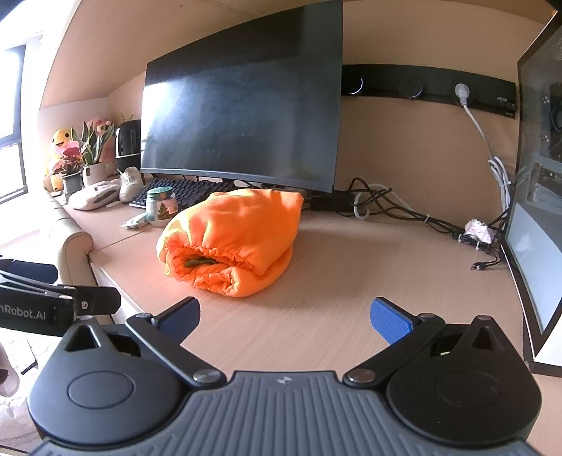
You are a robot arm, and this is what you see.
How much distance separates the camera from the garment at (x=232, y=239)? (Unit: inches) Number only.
15.0
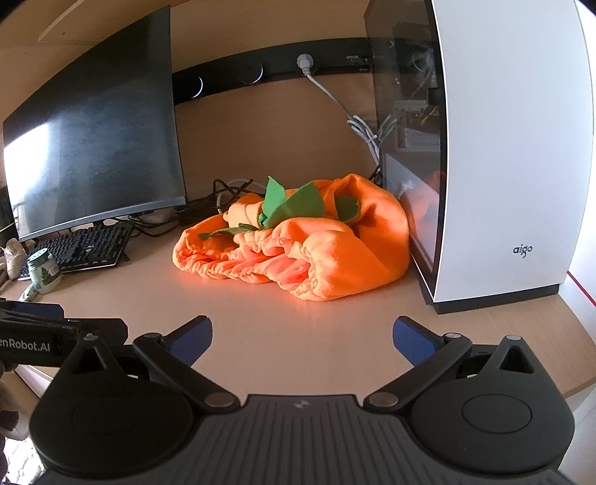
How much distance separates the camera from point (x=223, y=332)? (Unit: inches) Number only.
13.6
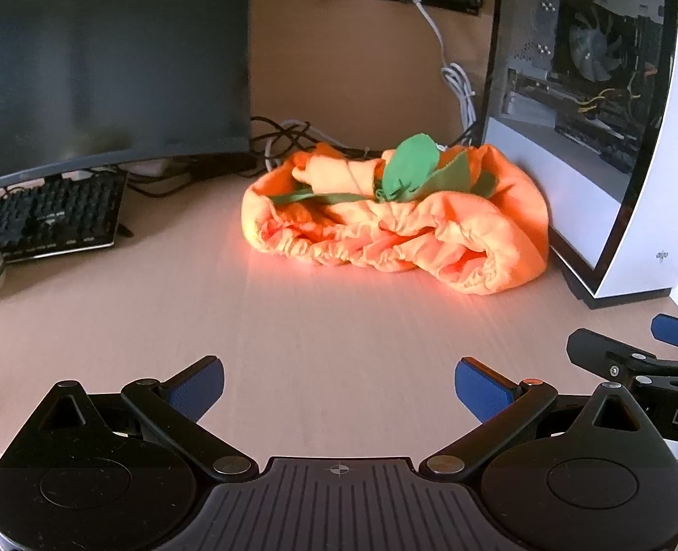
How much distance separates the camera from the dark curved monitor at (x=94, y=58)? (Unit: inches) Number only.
12.1
